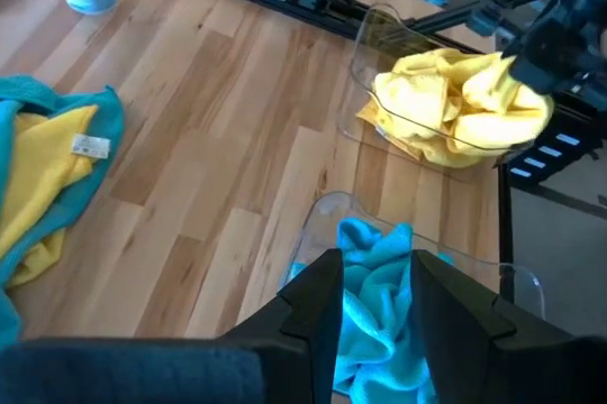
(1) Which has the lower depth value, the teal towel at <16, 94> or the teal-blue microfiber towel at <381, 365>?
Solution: The teal-blue microfiber towel, by the look of it.
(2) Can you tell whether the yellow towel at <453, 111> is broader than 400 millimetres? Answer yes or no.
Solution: no
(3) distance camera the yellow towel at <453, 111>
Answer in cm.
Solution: Somewhere near 47.6 centimetres.
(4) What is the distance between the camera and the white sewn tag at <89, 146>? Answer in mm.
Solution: 370 millimetres, roughly.
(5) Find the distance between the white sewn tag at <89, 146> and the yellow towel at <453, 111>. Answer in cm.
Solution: Close to 42.2 centimetres.
